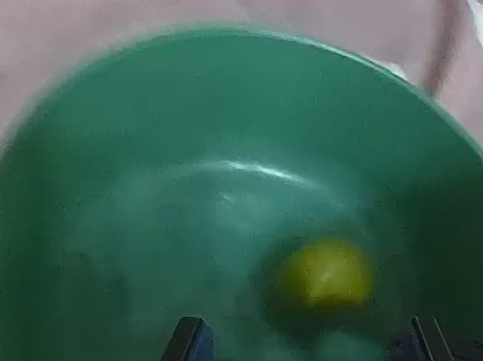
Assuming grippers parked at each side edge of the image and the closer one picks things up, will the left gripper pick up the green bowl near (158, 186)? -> yes
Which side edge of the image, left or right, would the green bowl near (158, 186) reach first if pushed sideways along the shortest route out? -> left
